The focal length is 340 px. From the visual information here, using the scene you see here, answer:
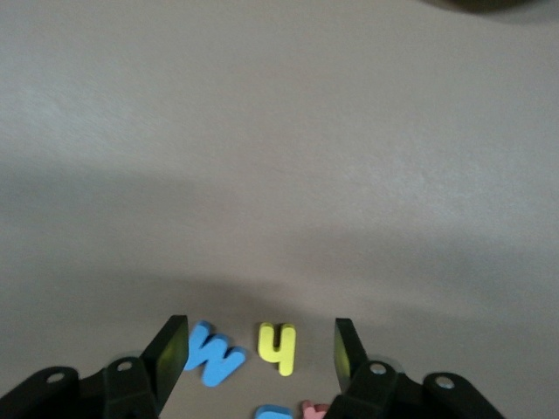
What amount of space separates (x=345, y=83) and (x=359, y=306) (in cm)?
14.7

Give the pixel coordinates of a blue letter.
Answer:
(272, 412)

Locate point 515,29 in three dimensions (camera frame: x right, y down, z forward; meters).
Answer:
(0.151, -0.119, 0.217)

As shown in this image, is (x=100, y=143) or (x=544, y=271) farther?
(x=544, y=271)

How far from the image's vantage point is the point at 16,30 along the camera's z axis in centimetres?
20.3

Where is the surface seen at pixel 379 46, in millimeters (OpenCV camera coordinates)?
(62, -106, 214)

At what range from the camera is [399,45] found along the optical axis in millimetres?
214

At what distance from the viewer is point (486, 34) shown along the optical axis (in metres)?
0.216

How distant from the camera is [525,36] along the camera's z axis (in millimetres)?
217

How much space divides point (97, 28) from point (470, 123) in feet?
0.797

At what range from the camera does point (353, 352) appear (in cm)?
12.4

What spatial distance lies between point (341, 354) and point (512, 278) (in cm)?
16.5

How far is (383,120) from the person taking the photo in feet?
0.714

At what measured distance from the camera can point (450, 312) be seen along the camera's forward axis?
230 millimetres

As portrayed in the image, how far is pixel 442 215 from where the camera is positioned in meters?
0.224

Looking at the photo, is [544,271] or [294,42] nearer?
[294,42]

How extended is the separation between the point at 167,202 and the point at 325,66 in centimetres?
13.2
